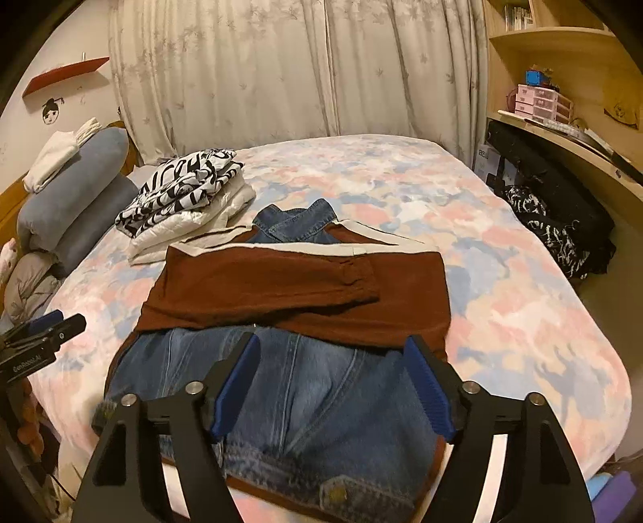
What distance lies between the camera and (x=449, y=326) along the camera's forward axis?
36.5cm

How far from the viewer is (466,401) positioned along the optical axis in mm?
66

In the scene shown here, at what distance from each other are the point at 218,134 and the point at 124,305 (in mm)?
1398

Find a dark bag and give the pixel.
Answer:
(559,229)

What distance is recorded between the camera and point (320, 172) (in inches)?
34.57

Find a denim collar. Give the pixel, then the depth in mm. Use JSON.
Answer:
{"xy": [295, 223], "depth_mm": 590}

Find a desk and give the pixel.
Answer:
(586, 147)

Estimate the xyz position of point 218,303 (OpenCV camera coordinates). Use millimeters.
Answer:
(-192, 56, 407)

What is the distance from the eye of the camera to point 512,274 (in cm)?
43.9

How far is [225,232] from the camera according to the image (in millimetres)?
582

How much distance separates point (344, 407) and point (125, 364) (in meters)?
0.36

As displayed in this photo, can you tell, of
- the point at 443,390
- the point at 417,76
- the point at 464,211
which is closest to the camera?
the point at 443,390

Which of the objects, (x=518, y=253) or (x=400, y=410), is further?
(x=518, y=253)

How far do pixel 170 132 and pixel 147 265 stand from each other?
1431 mm

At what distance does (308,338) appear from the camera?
13.98 inches

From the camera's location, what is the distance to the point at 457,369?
309mm

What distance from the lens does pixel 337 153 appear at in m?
1.05

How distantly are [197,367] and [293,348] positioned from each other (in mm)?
140

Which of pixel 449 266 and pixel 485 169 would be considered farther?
pixel 485 169

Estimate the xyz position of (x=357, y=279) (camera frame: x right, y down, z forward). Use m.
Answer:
(0.055, 0.013, 0.448)
